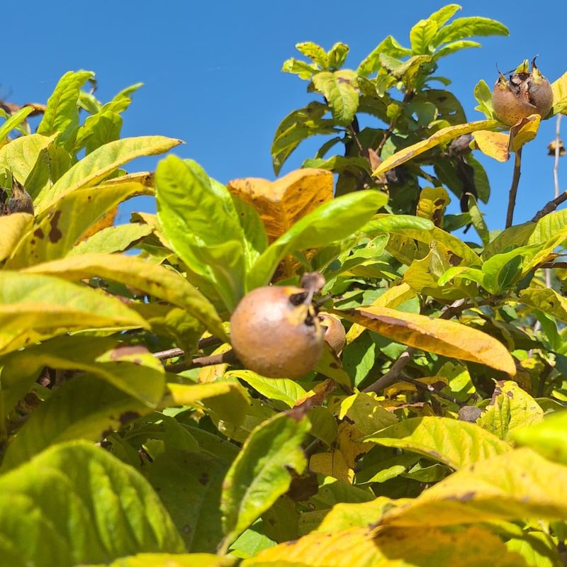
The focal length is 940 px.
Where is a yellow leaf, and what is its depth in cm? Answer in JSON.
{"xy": [434, 336], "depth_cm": 39.5}
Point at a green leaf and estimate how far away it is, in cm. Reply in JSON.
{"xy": [138, 281], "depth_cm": 34.7}
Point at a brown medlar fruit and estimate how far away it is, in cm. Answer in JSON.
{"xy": [277, 332], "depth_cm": 34.8}
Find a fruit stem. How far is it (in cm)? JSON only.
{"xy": [514, 188], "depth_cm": 69.8}
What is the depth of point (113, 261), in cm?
34.0
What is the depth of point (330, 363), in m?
0.497
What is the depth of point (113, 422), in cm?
35.5
